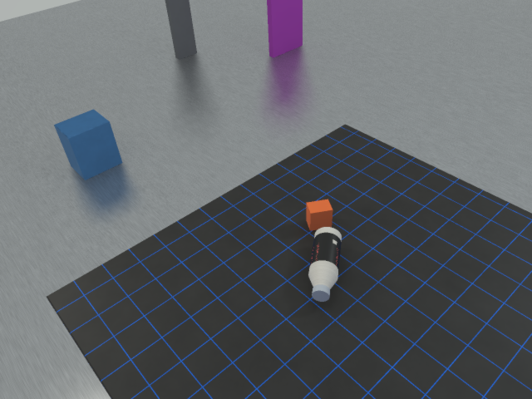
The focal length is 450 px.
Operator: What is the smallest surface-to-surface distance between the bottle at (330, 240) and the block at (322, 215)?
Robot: Approx. 0.038 m.
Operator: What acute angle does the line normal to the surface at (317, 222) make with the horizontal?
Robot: Approx. 0°.
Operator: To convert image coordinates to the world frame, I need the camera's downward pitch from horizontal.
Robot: Approx. 41°.
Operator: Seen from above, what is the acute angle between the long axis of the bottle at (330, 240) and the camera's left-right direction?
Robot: Approx. 79°.
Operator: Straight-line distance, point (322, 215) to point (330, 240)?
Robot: Approx. 0.083 m.
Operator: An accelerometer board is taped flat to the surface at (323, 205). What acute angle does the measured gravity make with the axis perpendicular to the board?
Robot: Approx. 0°.
